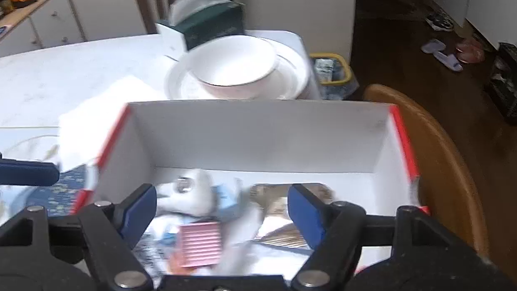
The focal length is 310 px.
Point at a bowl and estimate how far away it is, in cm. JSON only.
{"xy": [233, 66], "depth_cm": 42.6}
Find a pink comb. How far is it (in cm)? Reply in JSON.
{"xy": [199, 241], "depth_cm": 27.3}
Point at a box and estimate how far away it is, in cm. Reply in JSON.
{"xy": [353, 147], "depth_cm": 31.5}
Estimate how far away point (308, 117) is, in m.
0.299
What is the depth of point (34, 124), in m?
0.503
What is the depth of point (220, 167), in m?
0.372
